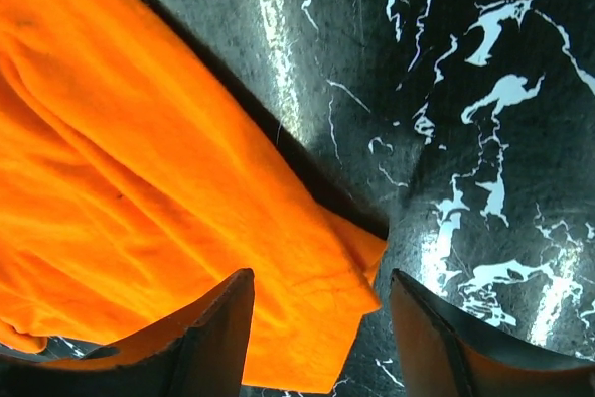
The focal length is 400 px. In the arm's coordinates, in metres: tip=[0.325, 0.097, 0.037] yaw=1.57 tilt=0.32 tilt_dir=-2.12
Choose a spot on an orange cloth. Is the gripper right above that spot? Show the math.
Orange cloth: at (143, 188)
Going straight down, the gripper lands at: (327, 257)
Gap right in the image ≈ -0.086 m
Gap up in the image ≈ 0.013 m
Image right, in the arm's axes = (cos(yaw), sin(yaw)) = (cos(1.57), sin(1.57)) = (0.001, 1.000)
Image up, in the arm's axes = (-sin(yaw), cos(yaw)) = (-1.000, 0.001)
Move = gap right · image right + gap up · image up = -0.086 · (0.001, 1.000) + 0.013 · (-1.000, 0.001) = (-0.013, -0.086) m
New position = tip + move = (0.325, 0.097) + (-0.013, -0.086) = (0.312, 0.011) m
Distance to move = √((-0.013)² + (-0.086)²) = 0.087 m
Lined up (within 0.02 m)? 0.087 ≥ 0.02, so no
